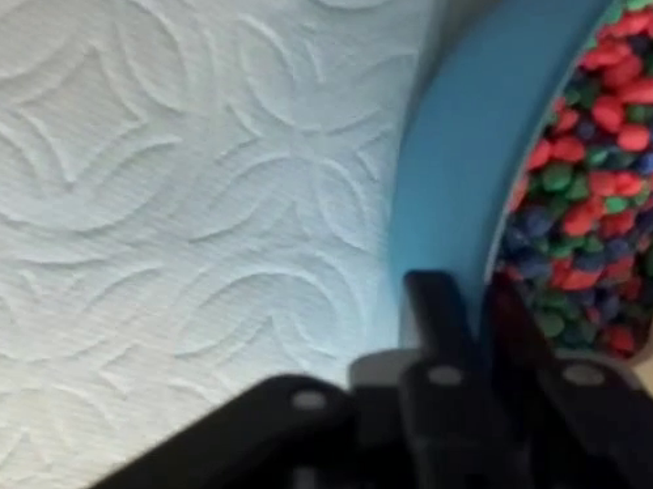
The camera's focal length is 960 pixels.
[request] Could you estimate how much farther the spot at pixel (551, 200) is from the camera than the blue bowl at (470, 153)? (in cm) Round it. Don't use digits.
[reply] Four centimetres
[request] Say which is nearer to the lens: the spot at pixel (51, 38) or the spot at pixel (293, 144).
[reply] The spot at pixel (51, 38)
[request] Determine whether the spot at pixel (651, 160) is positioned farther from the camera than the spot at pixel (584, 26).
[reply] Yes
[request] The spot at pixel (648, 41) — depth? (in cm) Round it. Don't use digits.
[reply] Twenty centimetres
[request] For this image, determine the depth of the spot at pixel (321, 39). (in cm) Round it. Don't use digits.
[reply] Twenty centimetres
